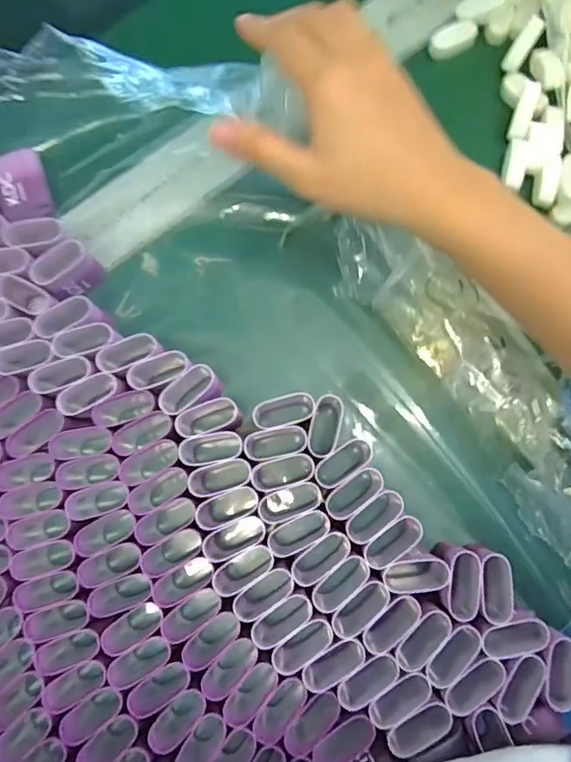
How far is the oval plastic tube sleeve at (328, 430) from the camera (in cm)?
30.5
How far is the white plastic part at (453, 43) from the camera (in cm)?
36.7
